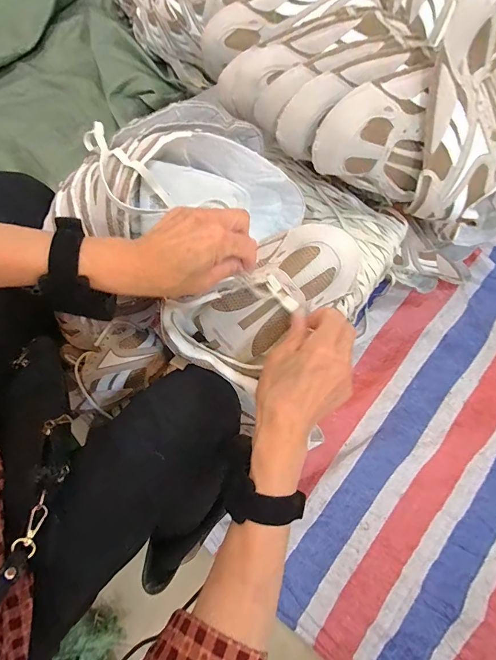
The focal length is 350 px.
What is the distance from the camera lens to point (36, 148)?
828 millimetres

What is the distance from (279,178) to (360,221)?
0.133 metres

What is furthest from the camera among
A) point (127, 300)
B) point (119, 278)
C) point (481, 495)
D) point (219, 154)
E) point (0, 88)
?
point (0, 88)

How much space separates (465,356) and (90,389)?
0.764m

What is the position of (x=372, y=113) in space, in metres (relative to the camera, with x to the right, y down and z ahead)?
(0.129, -0.224, 0.364)

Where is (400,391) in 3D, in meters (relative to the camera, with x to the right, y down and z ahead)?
(0.328, 0.132, 0.780)

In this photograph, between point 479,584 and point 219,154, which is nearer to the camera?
point 219,154

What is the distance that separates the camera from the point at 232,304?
39.4 cm

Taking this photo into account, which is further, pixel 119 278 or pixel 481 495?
pixel 481 495

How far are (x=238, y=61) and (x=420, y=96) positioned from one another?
21.9 centimetres

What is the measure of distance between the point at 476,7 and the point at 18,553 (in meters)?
0.625

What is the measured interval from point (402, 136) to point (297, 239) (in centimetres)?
16.3

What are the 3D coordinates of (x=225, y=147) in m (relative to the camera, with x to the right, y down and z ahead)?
(-0.024, -0.194, 0.368)

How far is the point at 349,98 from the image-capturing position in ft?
1.147

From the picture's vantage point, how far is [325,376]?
0.299 meters

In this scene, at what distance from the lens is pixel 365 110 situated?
0.359m

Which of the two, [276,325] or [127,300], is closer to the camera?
[276,325]

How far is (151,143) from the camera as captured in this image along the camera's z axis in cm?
33.2

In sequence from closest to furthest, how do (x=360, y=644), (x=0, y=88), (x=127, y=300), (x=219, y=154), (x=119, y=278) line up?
(x=119, y=278)
(x=219, y=154)
(x=127, y=300)
(x=360, y=644)
(x=0, y=88)

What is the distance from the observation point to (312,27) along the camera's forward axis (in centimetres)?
42.2

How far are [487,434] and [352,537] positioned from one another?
35.0cm

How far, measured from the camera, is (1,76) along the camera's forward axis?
0.868 m

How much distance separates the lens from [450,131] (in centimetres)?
37.9
